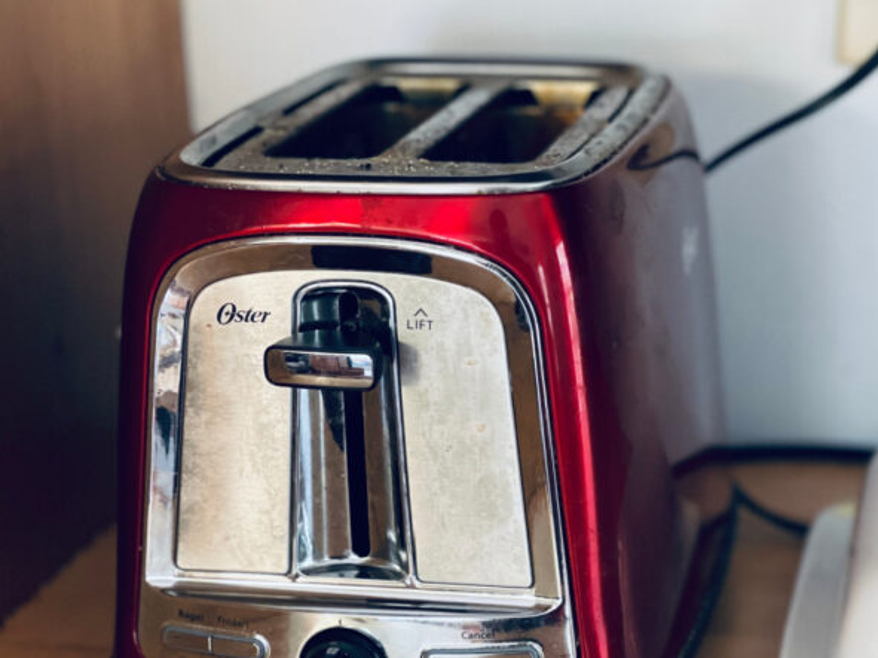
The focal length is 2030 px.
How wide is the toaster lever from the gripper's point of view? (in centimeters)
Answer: Around 4.0 centimeters.
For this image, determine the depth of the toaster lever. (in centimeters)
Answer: Around 62.7 centimeters.
